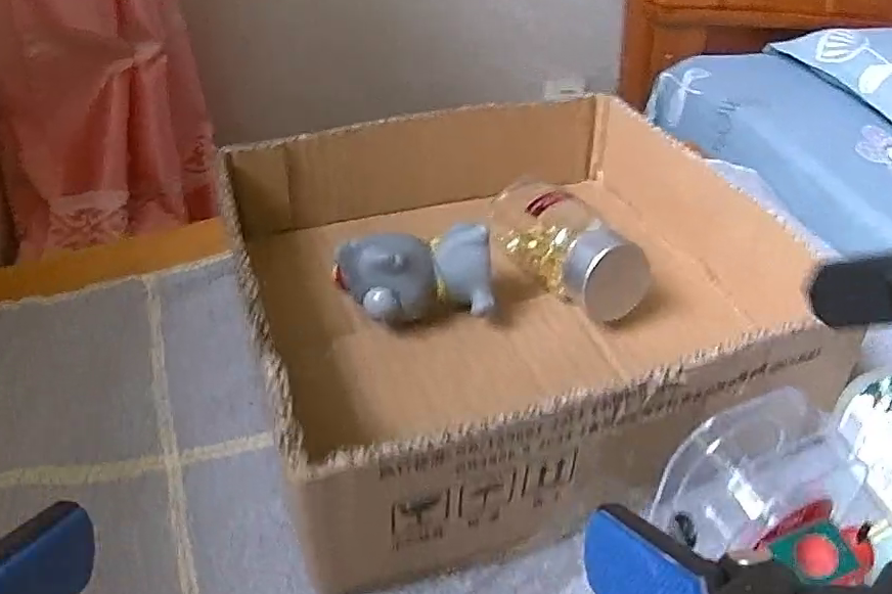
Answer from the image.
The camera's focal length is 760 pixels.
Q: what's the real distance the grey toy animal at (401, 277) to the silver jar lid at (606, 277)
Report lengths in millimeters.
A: approx. 93 mm
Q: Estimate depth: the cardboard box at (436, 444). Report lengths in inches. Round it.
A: approx. 9 in
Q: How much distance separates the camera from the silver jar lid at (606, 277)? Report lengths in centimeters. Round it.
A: approx. 33 cm
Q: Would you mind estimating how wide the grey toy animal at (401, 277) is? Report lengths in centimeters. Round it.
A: approx. 4 cm
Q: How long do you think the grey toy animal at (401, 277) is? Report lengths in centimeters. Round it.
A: approx. 7 cm
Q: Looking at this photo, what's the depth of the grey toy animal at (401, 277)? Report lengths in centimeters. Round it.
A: approx. 33 cm
